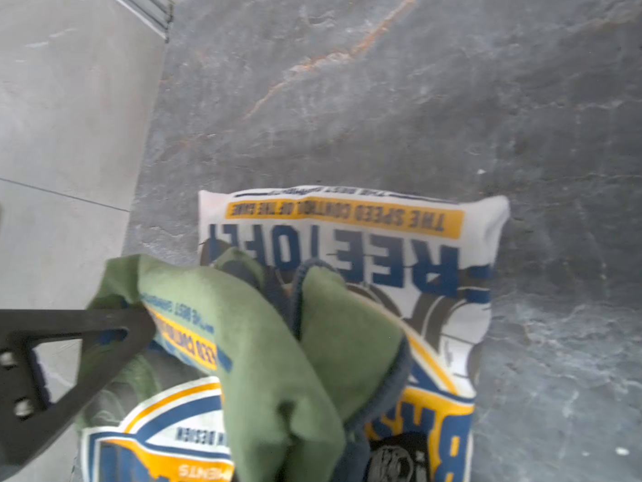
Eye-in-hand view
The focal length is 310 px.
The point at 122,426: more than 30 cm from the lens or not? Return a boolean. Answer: False
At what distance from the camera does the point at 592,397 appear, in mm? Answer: 146
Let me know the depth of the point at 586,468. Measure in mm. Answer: 143
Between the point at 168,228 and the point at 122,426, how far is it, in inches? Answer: 8.3
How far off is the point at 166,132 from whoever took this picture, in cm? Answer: 36.0
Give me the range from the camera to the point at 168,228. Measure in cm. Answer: 32.7
